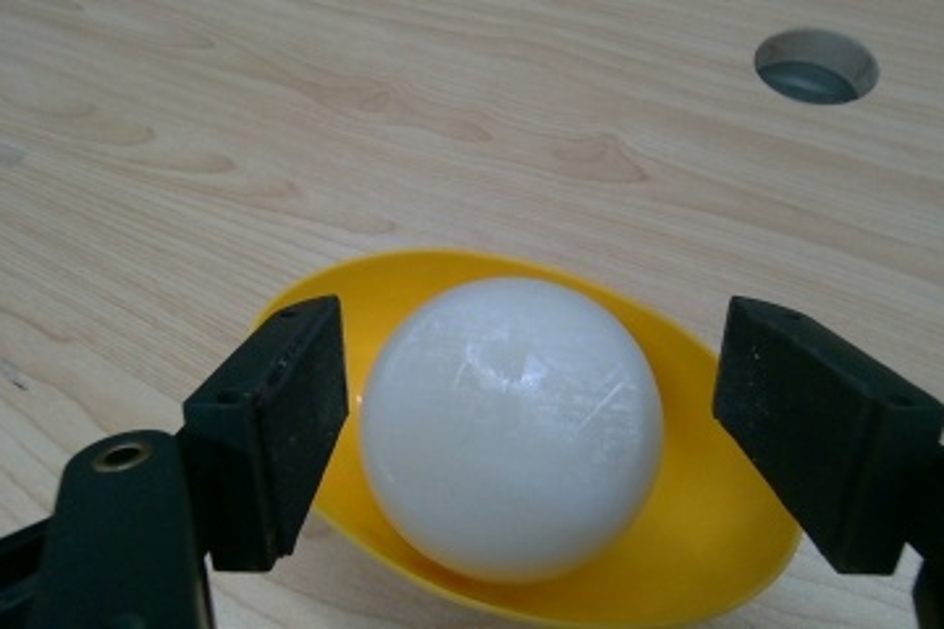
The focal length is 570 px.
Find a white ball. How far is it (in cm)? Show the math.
Pixel: (515, 410)
Opposite edges: (512, 279), (512, 580)
Size in pixels = 580 − 279 = 301 px
Actual size ≈ 6.3 cm
Depth = focal length × actual size ÷ size in pixels = 570 × 6.3 ÷ 301 = 11.9 cm
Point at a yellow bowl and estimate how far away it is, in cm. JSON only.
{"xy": [704, 549], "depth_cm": 11.8}
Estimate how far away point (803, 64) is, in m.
0.263
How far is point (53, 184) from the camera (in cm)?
25.3
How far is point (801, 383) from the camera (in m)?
0.079
